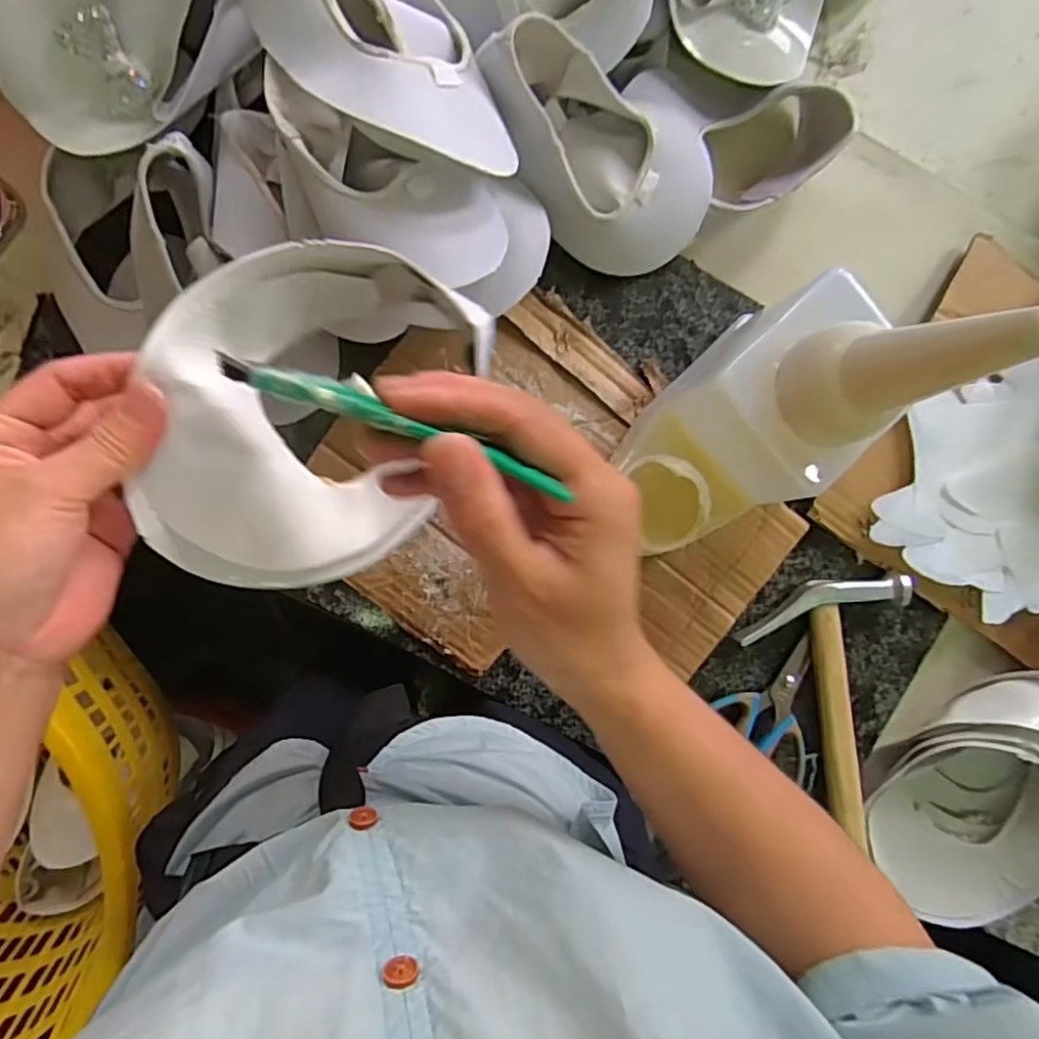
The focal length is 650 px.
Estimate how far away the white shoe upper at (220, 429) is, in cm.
29.4
